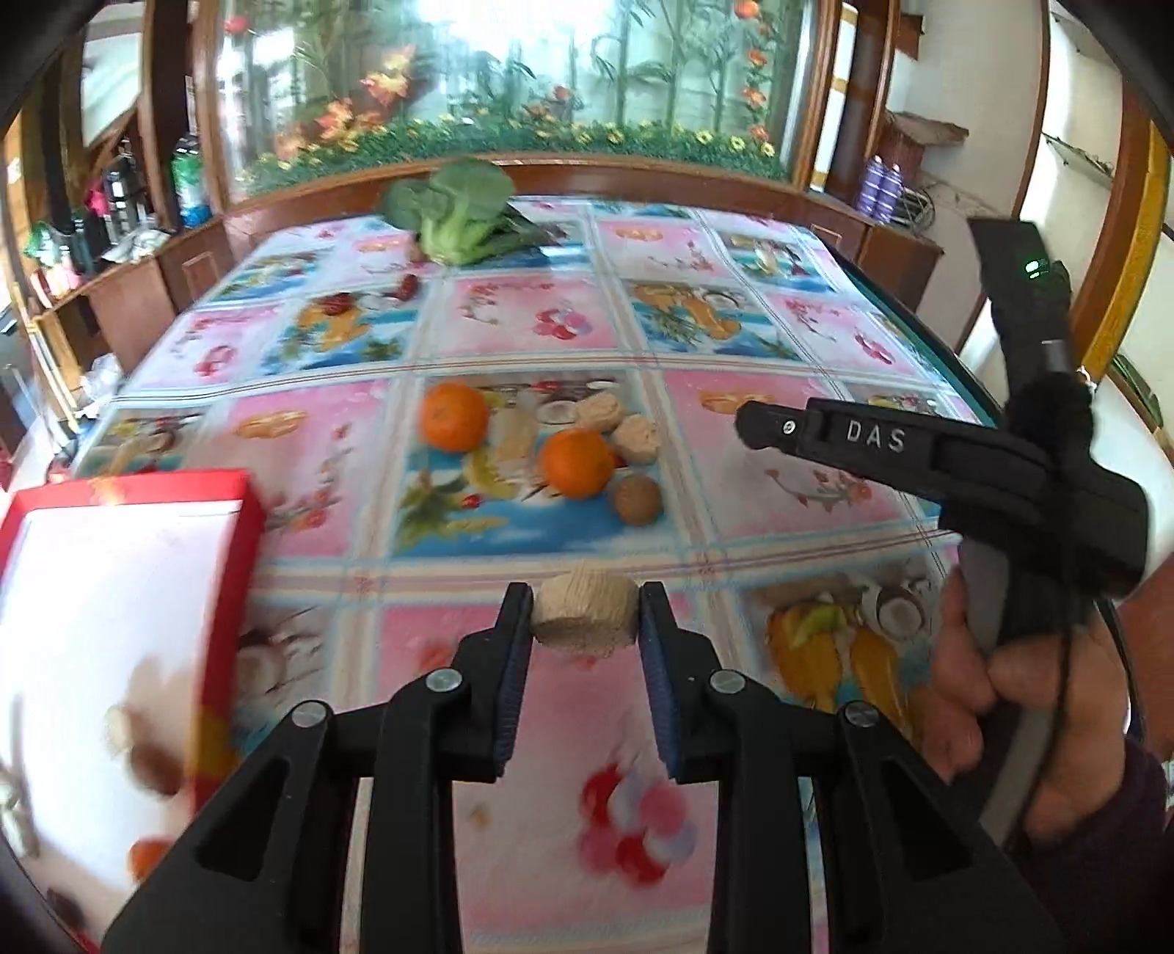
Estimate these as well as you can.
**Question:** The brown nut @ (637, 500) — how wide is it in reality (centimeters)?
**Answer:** 2.2

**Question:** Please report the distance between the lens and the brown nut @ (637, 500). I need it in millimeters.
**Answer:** 191

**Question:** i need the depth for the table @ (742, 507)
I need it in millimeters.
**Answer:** 211

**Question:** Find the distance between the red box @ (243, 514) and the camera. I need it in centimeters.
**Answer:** 15.9

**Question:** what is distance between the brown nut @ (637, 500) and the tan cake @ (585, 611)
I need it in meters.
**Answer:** 0.094

